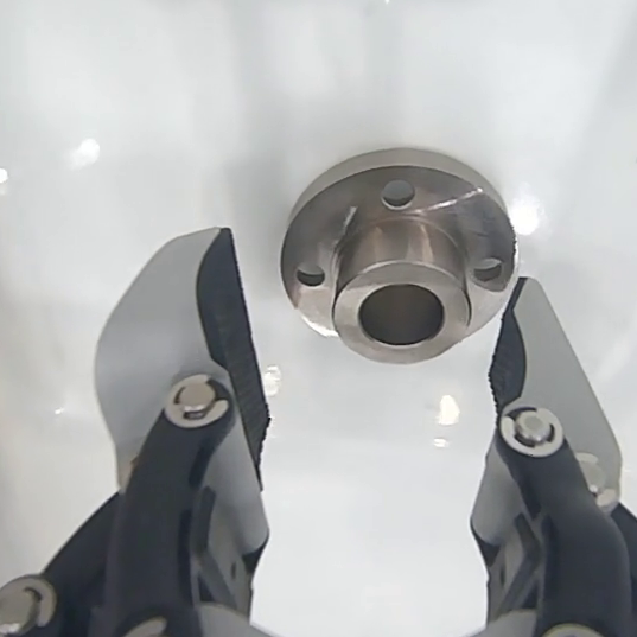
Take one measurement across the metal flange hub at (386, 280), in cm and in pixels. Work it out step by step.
Physical span ~ 4.9 cm
Edge pixels: (352, 350), (449, 156)
Span in pixels = sqrt((449 - 352)**2 + (350 - 156)**2) = 217 px
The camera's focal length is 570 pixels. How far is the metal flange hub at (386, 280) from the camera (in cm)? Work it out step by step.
Depth = focal length * physical span / span in pixels = 570 * 4.9 / 217 = 12.9 cm
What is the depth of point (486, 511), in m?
0.091
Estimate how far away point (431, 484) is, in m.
0.203
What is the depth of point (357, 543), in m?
0.230
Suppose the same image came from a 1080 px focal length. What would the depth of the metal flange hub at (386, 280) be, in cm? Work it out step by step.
Depth = focal length * physical span / span in pixels = 1080 * 4.9 / 217 = 24.4 cm
